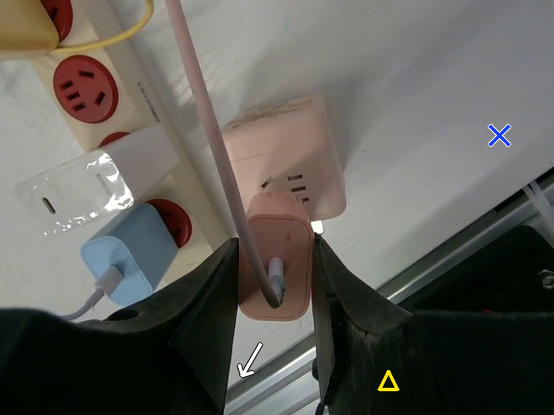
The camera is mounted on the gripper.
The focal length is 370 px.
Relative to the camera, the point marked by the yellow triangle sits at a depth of 3.0 centimetres.
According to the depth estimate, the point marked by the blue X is 21.7 centimetres from the camera.
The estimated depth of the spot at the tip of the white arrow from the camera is 6.6 centimetres.
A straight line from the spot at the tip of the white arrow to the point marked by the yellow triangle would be 4.2 centimetres long.
